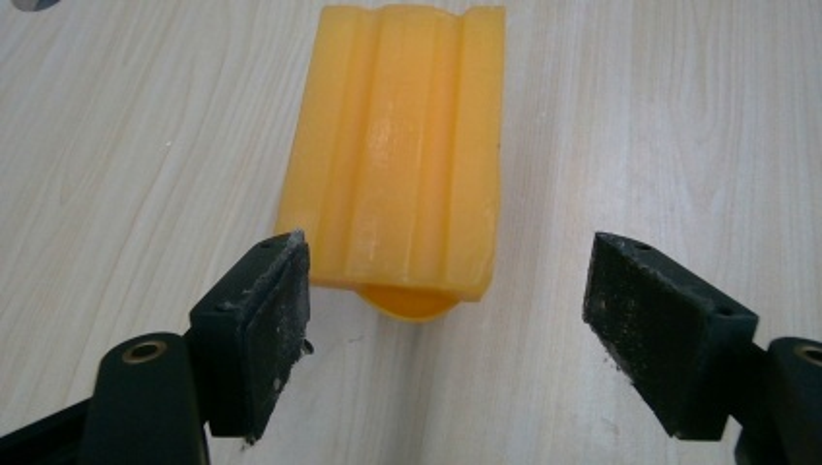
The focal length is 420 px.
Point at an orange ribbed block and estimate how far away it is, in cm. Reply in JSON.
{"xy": [388, 198], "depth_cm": 13.4}
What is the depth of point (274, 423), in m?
0.199
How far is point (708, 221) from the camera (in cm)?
20.9
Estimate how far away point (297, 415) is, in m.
0.199
